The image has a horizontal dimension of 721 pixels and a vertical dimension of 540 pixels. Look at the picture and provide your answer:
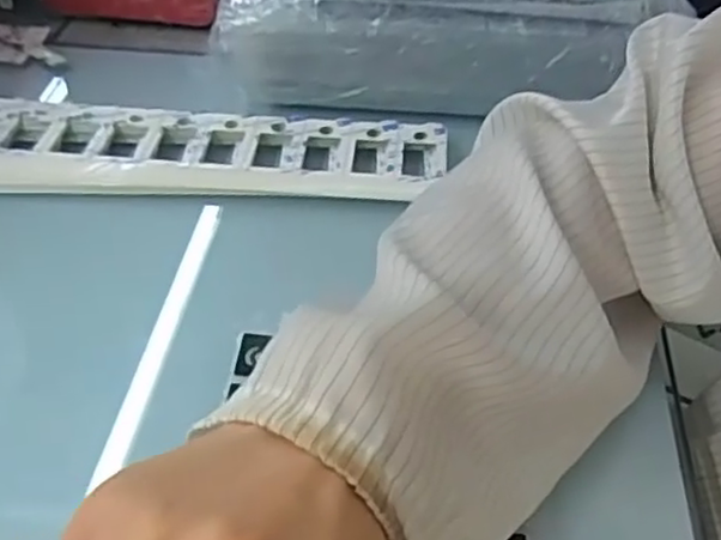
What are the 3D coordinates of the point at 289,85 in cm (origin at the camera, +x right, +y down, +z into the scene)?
(-4.4, -11.5, 52.7)

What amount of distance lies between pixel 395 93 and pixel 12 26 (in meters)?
0.289

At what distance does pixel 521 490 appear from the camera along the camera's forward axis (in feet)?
0.928

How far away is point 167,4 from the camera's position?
24.33 inches

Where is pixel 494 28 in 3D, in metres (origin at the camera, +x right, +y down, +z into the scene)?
(0.081, -0.144, 0.498)

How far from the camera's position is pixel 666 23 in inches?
13.98

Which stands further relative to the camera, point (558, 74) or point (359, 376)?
point (558, 74)

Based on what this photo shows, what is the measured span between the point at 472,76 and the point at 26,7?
346 millimetres

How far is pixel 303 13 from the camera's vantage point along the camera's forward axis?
499mm

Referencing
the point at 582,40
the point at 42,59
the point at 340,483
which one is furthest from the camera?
the point at 42,59

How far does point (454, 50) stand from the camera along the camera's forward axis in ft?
1.649

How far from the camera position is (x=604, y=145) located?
327 mm

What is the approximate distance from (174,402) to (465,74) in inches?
28.68

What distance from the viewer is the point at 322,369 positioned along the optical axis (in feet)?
0.769

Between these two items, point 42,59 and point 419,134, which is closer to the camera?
point 419,134

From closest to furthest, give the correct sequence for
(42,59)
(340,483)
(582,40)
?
(340,483)
(582,40)
(42,59)

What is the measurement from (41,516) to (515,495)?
110.9cm

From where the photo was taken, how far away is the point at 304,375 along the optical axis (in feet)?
0.773

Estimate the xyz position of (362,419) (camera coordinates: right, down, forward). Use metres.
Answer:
(0.001, 0.042, 0.224)

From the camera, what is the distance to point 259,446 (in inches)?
8.66

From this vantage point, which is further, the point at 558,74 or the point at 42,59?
the point at 42,59

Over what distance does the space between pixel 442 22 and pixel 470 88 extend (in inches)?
1.70

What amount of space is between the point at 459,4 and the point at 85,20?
0.954ft
